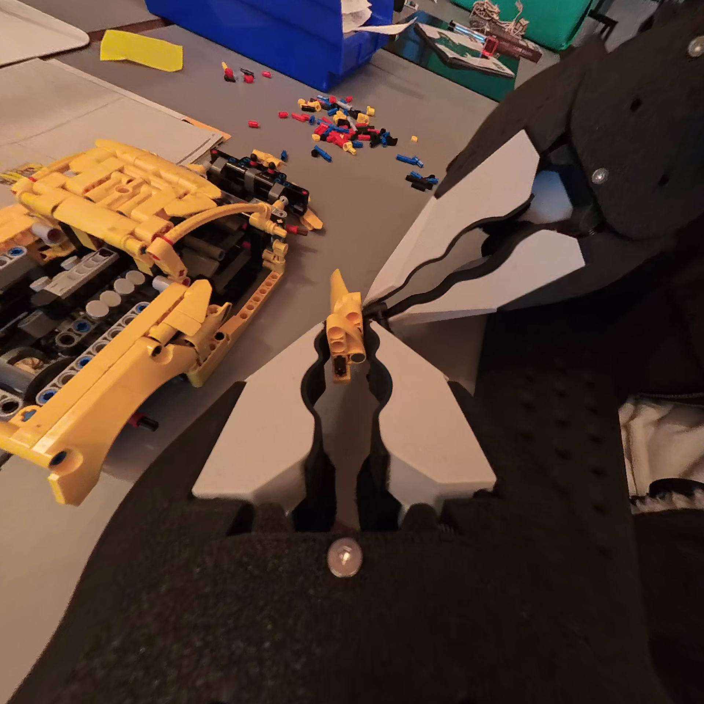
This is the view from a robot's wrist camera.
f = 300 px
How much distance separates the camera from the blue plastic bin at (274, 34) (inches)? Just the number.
14.3
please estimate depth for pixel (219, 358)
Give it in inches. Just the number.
6.8
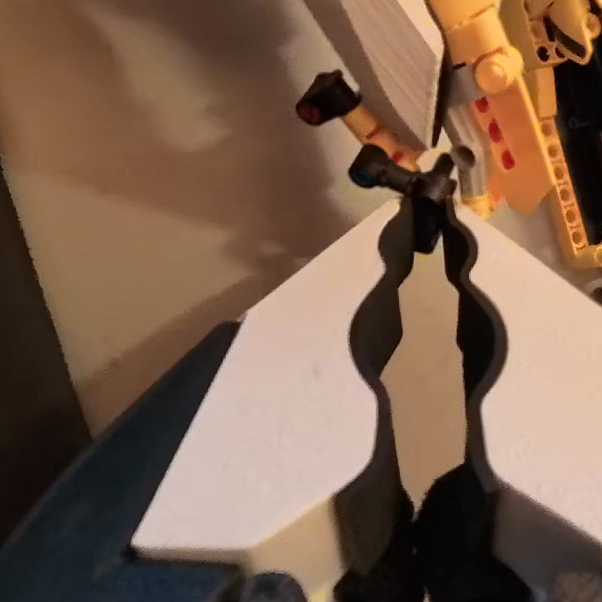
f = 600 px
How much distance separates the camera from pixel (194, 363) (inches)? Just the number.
3.7
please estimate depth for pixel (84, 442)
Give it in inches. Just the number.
6.3
